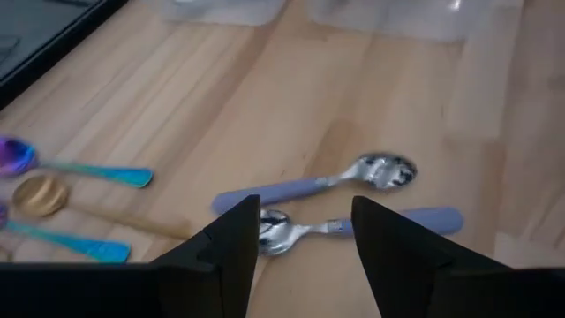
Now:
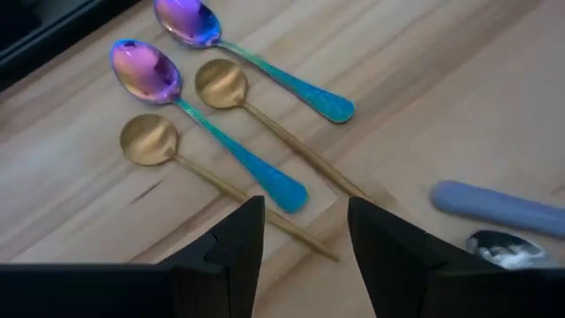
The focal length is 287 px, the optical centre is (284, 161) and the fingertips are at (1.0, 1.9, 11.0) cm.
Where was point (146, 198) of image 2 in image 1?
out of view
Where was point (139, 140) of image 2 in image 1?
out of view
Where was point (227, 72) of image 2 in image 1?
[40, 186]
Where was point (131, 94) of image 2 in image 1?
out of view
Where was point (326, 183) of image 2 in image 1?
[141, 234]
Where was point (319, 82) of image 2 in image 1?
[124, 165]
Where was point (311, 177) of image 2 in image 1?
[129, 234]
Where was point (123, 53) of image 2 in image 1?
out of view
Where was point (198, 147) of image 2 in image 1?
[33, 251]
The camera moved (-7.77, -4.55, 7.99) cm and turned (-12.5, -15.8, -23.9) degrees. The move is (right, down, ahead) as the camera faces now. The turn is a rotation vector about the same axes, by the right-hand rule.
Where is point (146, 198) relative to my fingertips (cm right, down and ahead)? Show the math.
Match in image 1: out of view, so can't triangulate
Estimated depth ~ 19.2 cm
Right of the camera = (x - centre x) * depth / focal length = (146 - 284) * 19.2 / 287 = -9.2 cm
Down from the camera = (y - centre y) * depth / focal length = (198 - 161) * 19.2 / 287 = 2.5 cm
From the fingertips = (right, down, depth) - fingertips = (-9.2, 2.5, 19.2) - (1.0, 1.9, 11.0) = (-10.2, 0.6, 8.2) cm
Would the fingertips close on that exact spot? no
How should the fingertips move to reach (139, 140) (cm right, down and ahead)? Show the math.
Match in image 1: out of view, so can't triangulate
Estimated depth ~ 20.2 cm
Right of the camera = (x - centre x) * depth / focal length = (139 - 284) * 20.2 / 287 = -10.2 cm
Down from the camera = (y - centre y) * depth / focal length = (140 - 161) * 20.2 / 287 = -1.5 cm
From the fingertips = (right, down, depth) - fingertips = (-10.2, -1.5, 20.2) - (1.0, 1.9, 11.0) = (-11.2, -3.4, 9.2) cm
Would the fingertips close on that exact spot? no
